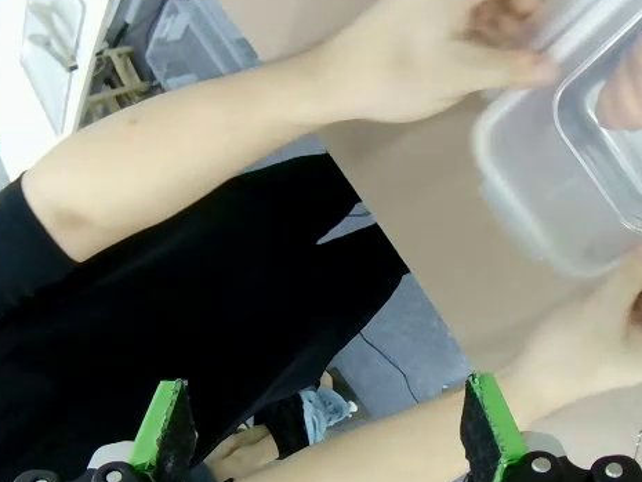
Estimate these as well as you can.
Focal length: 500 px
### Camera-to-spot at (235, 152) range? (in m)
0.307 m, roughly.

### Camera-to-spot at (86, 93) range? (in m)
0.923 m, roughly.

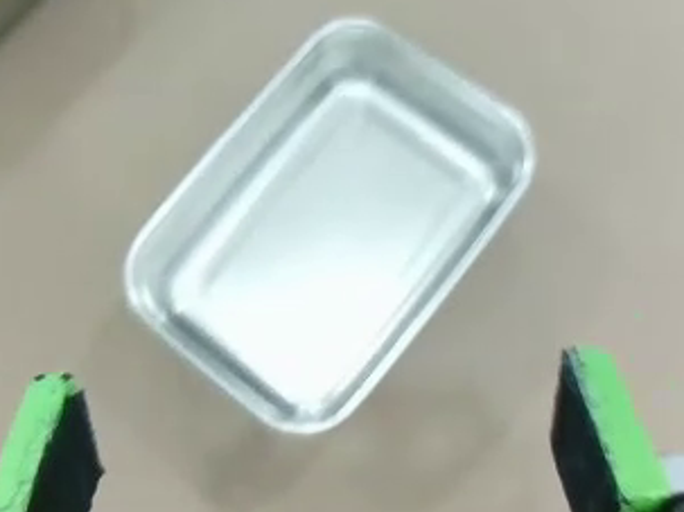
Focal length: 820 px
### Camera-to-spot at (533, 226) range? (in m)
0.432 m, roughly.

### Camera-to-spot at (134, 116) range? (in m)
0.447 m, roughly.

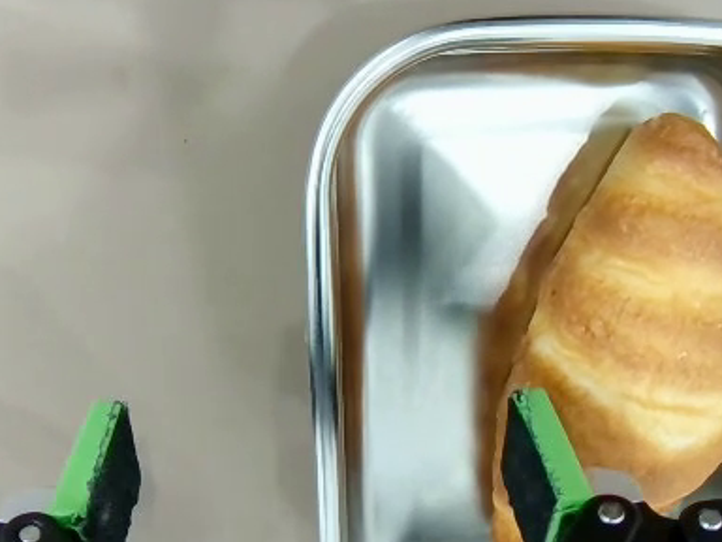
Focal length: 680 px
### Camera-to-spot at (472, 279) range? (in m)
0.176 m, roughly.

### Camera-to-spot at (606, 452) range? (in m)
0.143 m, roughly.

